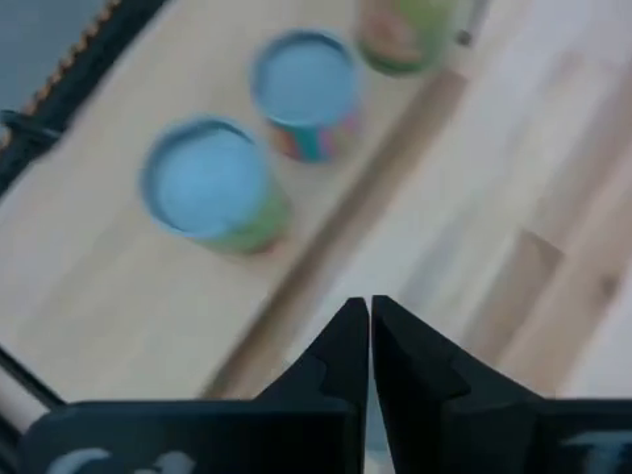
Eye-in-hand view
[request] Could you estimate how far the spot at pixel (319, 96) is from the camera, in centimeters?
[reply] 25.2 cm
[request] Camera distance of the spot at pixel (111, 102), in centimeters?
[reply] 32.3 cm
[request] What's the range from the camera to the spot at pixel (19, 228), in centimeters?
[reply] 30.4 cm
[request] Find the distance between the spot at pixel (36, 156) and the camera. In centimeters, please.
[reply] 35.9 cm
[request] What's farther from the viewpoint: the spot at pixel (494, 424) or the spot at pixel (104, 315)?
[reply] The spot at pixel (104, 315)
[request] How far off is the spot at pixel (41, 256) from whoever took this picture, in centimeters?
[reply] 29.6 cm
